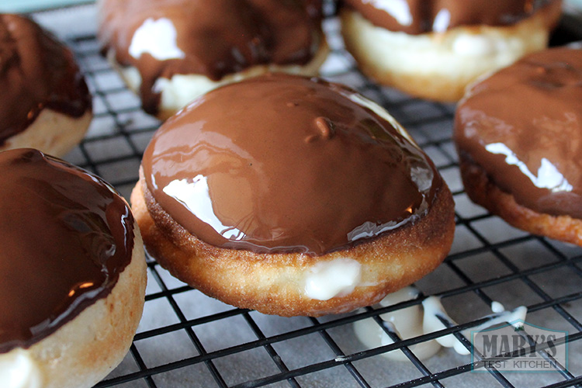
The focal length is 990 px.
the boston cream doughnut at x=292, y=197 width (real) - 0.087 metres
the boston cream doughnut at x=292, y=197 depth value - 0.266 metres
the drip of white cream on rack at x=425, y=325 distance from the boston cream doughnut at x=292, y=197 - 0.061 metres
